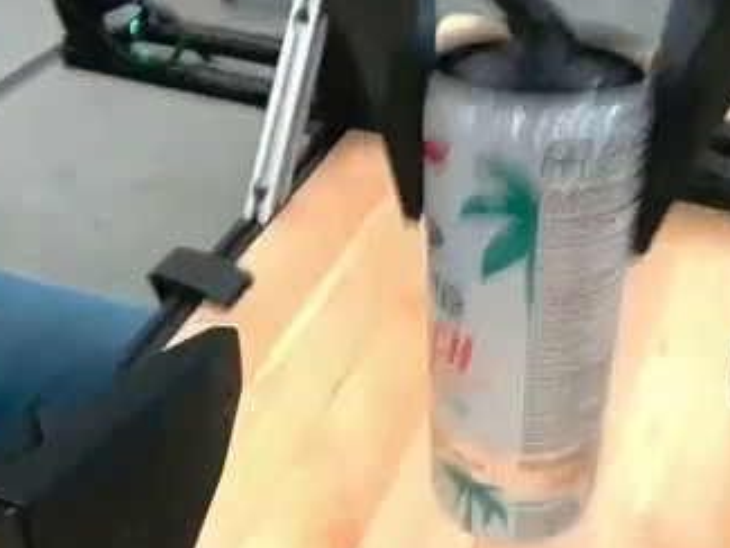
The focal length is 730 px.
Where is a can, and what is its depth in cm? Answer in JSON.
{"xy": [533, 153], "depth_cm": 16.3}
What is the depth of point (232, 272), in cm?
42.5
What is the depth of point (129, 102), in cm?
211.7
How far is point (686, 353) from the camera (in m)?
0.37
